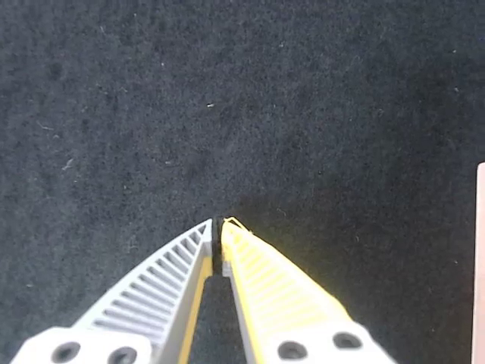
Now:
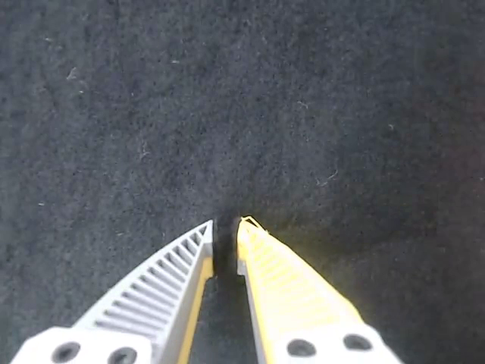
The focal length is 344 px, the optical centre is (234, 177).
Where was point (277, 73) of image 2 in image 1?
[260, 180]
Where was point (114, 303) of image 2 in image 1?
on the gripper
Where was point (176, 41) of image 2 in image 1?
[170, 141]
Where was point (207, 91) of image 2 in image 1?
[195, 191]
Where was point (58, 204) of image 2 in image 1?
[45, 286]
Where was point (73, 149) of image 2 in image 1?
[63, 234]
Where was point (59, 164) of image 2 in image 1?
[49, 248]
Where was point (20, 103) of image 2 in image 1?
[14, 186]
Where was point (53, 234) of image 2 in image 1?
[39, 314]
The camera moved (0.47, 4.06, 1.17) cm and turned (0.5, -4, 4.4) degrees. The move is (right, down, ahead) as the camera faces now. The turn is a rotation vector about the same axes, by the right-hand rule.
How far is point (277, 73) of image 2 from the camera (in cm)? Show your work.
In image 1: (260, 180)
Lens distortion: small
With the camera's turn undone = (260, 180) rotated by (-0.5, 4, -4.4) degrees = (285, 180)
Shift in y = 180 - 73 = 107 px
Pixels from centre = 180 - 177 = 3 px
Depth = (focal length * move down - pixels from centre * move ahead) / shift = (344 * 4.06 - 3 * 1.17) / 107 = (1396.64 - 3.51) / 107 = 1393.13 / 107 = 13.0 cm
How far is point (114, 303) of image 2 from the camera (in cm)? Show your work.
In image 1: it moves with the camera, so can't triangulate
Depth by eye: about 8.6 cm
